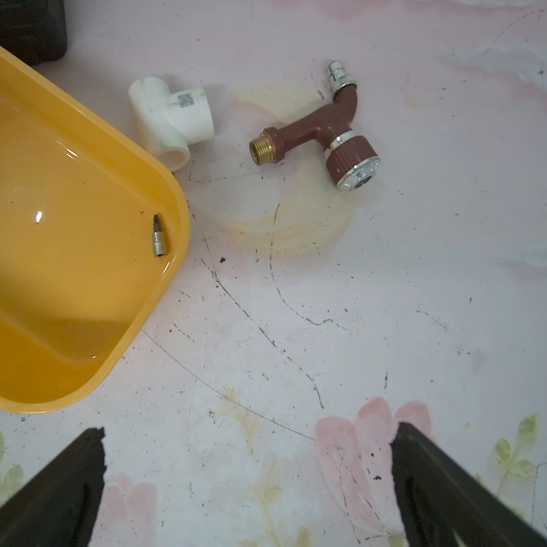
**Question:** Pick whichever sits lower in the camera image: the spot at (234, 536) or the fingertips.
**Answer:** the spot at (234, 536)

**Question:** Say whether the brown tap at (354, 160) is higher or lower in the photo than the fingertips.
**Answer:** higher

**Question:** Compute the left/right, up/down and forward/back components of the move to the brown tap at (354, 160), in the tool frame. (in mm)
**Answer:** right 84, then up 50, then forward 189

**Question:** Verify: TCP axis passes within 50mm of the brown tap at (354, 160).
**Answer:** no

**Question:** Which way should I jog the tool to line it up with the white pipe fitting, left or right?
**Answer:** left

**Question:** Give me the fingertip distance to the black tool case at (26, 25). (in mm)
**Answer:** 303

